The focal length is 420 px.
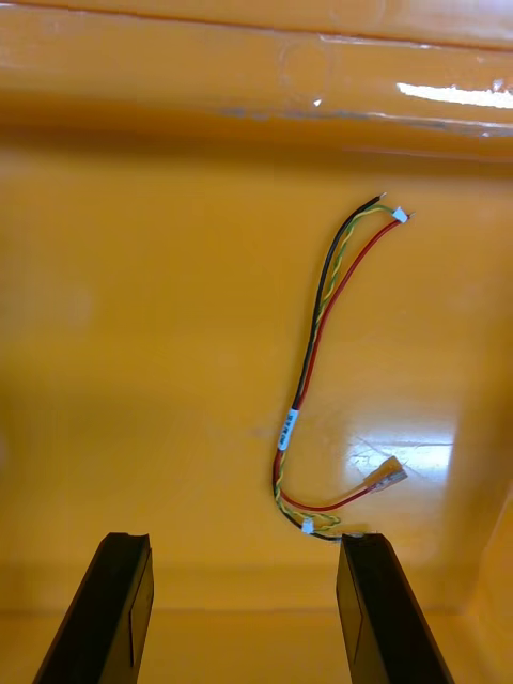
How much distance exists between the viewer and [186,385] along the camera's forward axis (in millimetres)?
195

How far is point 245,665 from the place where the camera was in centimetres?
24.4

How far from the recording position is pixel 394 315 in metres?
0.186

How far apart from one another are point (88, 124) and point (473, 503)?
263mm

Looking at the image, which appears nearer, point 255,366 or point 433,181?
point 433,181

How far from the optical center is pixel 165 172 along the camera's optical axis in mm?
158

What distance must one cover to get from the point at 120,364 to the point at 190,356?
3.2 centimetres

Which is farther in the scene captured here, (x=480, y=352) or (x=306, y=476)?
(x=306, y=476)

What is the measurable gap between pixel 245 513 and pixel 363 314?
126 mm

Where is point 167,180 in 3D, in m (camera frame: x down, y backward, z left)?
(-0.061, -0.159, 0.030)

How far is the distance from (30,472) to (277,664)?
0.180m

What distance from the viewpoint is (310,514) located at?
23.2 centimetres

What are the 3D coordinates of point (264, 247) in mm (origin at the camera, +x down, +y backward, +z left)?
(-38, -171, -7)

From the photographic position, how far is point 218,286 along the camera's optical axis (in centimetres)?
17.7

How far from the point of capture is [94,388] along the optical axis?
0.634 feet

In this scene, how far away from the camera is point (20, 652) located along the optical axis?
23.7 cm

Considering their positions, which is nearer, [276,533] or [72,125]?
[72,125]

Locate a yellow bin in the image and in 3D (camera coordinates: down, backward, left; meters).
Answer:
(129, 321), at (-0.009, -0.181, 0.050)
